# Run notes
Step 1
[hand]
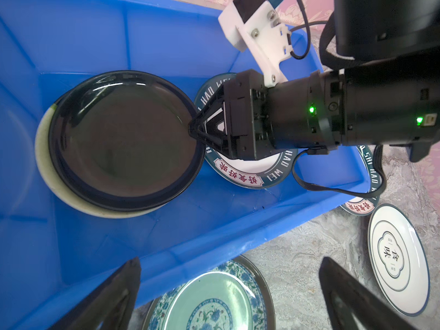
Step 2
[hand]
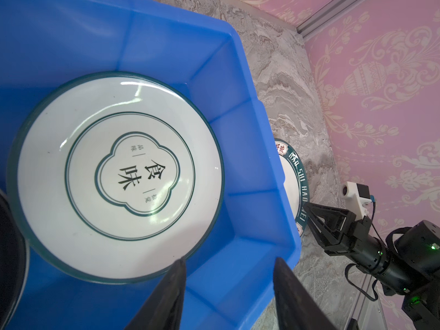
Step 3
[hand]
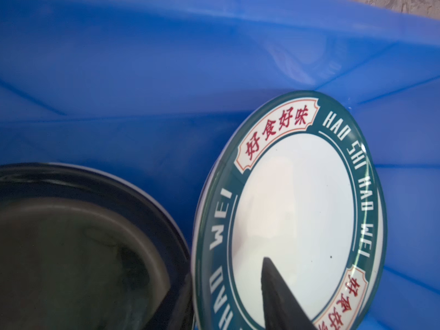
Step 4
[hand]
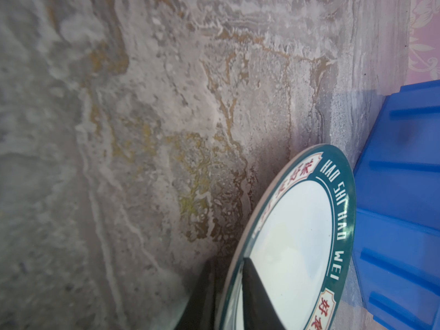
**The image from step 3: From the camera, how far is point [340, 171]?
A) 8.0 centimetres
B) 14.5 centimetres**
B

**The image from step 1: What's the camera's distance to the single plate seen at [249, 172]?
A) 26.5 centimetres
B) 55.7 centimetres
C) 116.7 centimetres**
A

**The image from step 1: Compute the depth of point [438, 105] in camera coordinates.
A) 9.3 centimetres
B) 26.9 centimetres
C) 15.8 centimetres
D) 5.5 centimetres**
A

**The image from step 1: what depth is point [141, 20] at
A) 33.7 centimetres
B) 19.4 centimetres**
B

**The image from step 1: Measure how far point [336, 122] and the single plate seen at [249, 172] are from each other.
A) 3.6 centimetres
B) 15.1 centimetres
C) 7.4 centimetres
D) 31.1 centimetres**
B

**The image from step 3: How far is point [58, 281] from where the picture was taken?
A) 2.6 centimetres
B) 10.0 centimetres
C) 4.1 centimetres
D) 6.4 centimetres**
B

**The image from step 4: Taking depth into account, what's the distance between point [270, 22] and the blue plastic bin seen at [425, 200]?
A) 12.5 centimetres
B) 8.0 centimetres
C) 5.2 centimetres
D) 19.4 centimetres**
D

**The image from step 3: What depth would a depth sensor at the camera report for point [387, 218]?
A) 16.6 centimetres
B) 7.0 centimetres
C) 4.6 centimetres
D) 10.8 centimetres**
A

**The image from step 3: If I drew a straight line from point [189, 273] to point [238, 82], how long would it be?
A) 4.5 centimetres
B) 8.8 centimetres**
B

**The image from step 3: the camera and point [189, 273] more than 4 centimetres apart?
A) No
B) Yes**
B

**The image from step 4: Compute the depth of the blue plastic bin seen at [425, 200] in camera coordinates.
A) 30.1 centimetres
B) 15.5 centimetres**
B

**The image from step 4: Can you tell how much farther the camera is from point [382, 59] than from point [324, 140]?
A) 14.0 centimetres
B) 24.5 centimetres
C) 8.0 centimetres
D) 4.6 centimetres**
C

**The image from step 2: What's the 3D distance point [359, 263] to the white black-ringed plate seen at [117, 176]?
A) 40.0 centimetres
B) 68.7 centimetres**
A

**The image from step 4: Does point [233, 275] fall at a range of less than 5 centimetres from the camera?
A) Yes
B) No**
B

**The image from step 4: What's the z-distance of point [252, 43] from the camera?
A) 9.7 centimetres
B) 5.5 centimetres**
A

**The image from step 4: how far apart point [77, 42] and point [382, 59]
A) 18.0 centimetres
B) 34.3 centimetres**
B

